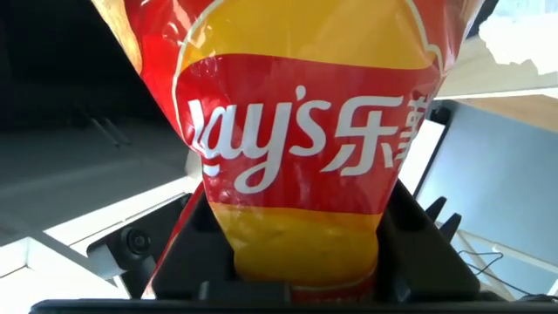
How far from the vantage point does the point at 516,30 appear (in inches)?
12.12

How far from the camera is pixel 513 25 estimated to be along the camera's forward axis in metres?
0.310

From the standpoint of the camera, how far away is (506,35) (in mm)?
319

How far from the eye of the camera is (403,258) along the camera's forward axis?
71 mm
